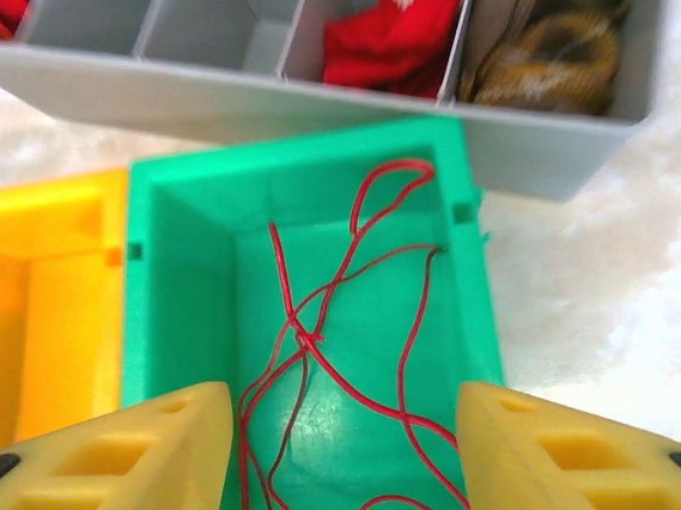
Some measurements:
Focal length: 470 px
fingertips to the green bin @ x=293, y=157 - left 2cm, up 2cm, forward 9cm
